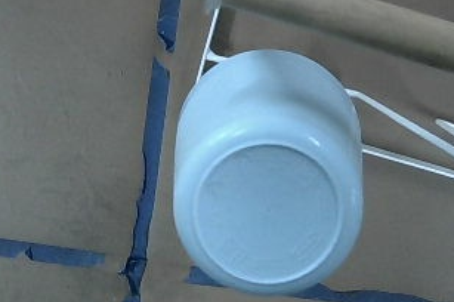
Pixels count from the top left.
The IKEA cup is how far from the camera in centimeters? Leave out the unit. -> 20
3.2 cm of clearance, enough for the IKEA cup? -> nope
